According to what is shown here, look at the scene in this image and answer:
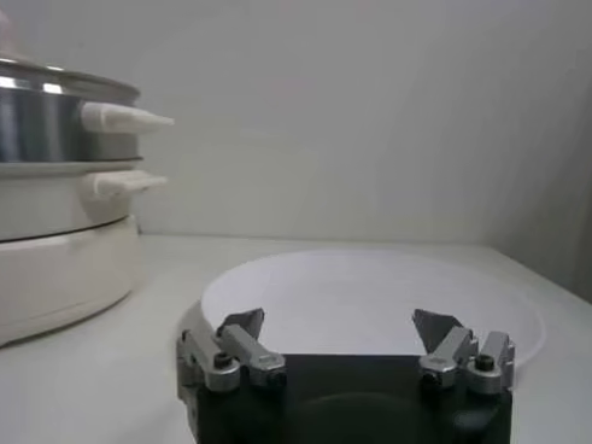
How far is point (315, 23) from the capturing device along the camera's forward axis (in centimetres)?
65.5

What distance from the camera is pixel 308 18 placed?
655mm

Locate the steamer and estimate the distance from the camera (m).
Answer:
(15, 122), 0.301 m

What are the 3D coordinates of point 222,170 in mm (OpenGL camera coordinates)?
(-128, 90, -714)

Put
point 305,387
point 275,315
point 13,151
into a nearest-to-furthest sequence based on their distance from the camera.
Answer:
point 305,387 → point 13,151 → point 275,315

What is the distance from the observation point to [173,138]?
709mm

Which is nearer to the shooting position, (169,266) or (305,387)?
(305,387)

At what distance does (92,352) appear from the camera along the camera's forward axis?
328mm

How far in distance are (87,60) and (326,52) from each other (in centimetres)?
40.3

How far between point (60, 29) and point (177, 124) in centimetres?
24.2

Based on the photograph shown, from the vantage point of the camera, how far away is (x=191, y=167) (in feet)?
2.35

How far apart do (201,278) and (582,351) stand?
0.41m

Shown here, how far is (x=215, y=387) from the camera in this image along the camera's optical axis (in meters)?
0.14

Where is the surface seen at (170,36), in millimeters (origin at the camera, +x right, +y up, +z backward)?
(-207, 307, -679)

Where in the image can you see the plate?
[365, 296]

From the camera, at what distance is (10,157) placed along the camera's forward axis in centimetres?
30.1

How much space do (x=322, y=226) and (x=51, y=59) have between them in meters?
0.54

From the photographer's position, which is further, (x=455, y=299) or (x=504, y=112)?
(x=504, y=112)

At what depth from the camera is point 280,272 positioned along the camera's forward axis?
0.47 meters
